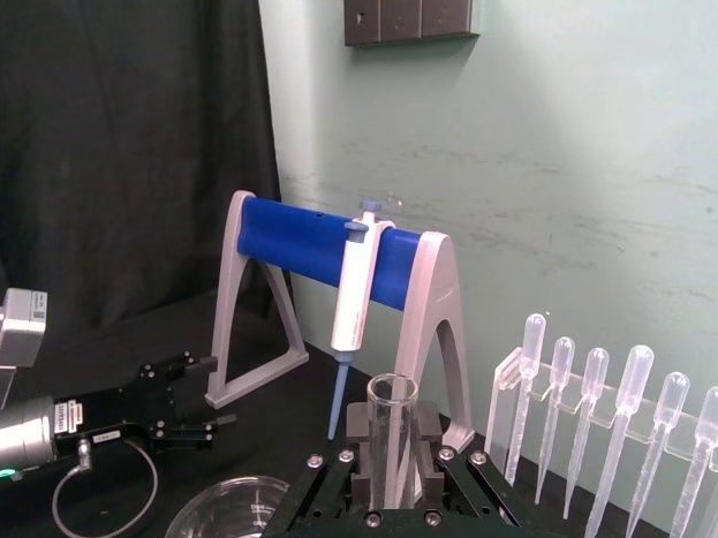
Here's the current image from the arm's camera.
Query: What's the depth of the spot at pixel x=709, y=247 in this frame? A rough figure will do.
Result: 58cm
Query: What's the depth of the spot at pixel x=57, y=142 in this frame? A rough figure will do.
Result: 69cm
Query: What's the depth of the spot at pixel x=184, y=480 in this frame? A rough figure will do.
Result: 48cm
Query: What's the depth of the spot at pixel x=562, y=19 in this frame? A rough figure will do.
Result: 63cm
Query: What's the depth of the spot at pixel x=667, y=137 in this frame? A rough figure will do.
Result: 58cm
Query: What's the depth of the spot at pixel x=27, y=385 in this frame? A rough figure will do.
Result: 65cm
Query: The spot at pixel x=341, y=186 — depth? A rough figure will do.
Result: 101cm
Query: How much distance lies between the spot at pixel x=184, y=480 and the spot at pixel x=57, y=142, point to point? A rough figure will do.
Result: 54cm
